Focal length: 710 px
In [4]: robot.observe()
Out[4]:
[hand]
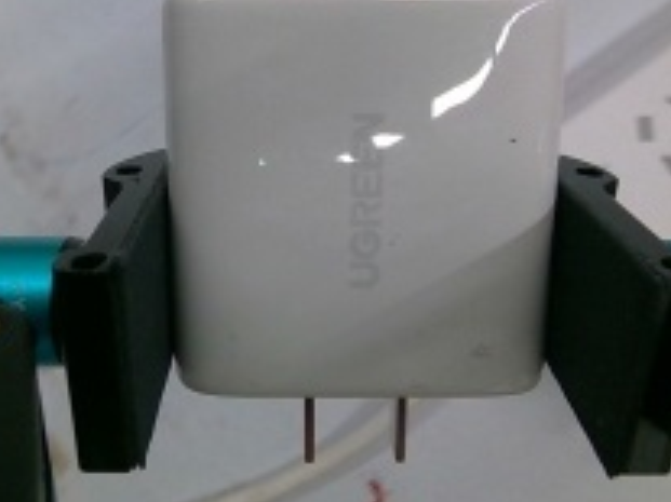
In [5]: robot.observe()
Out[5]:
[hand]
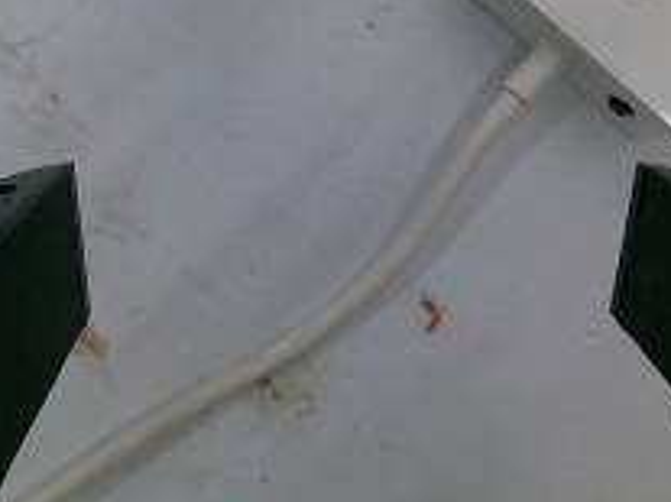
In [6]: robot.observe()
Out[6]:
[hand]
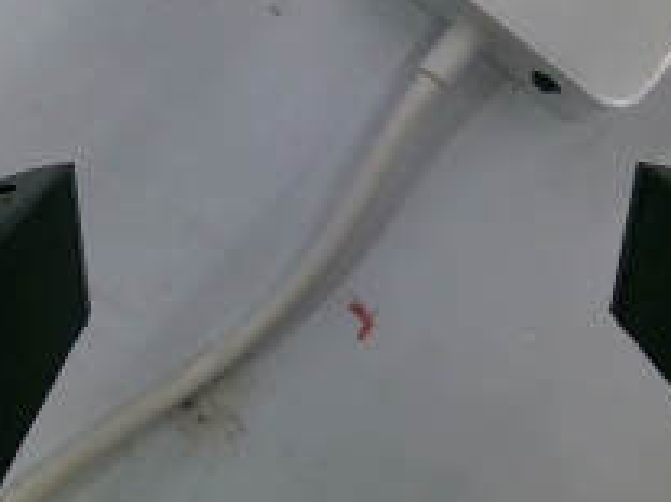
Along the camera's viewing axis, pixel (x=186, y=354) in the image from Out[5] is 22.8 centimeters out.
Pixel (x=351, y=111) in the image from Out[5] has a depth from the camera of 22.0 centimeters.
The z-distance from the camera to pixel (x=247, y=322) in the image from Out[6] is 20.5 centimeters.
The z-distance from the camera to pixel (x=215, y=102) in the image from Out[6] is 20.0 centimeters.
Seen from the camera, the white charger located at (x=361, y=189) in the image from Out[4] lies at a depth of 8.8 centimeters.
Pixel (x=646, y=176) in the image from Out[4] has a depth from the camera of 21.9 centimeters.
